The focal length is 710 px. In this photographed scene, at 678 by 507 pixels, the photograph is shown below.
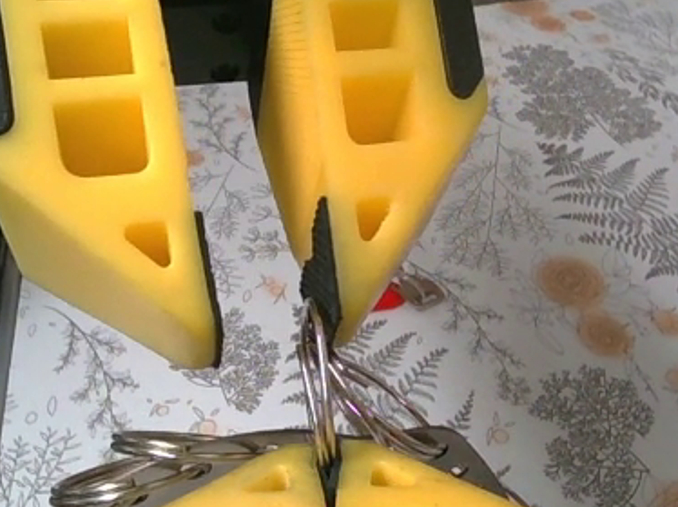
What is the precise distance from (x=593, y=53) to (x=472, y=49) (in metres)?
0.569

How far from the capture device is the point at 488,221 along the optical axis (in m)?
0.461

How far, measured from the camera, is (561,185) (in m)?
0.486

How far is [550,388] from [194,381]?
184 millimetres

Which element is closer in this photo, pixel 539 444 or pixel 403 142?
pixel 403 142

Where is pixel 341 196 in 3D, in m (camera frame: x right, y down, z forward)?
(0.000, -0.008, 0.094)

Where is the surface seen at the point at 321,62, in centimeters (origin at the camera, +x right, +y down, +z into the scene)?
(-0.2, -2.6, 9.6)

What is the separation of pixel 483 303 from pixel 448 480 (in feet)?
1.110

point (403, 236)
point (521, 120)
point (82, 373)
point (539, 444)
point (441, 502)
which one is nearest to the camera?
point (441, 502)

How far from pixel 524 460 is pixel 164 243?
292 mm

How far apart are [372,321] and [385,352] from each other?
0.074ft

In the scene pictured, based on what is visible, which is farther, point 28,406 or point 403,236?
point 28,406

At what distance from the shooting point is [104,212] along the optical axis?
0.282 feet

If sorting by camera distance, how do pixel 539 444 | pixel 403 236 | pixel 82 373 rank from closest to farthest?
pixel 403 236 < pixel 539 444 < pixel 82 373

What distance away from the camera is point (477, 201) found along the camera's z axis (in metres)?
0.475

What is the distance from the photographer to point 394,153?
0.318 ft

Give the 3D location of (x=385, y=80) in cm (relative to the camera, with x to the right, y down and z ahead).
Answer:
(0.7, -2.5, 9.9)

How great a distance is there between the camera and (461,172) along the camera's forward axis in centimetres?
49.7

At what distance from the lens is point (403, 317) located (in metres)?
0.404

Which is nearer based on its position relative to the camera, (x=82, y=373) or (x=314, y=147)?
(x=314, y=147)

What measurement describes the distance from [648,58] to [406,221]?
59.2 cm

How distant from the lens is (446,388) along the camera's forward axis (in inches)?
14.62

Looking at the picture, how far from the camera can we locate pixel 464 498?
7.6cm
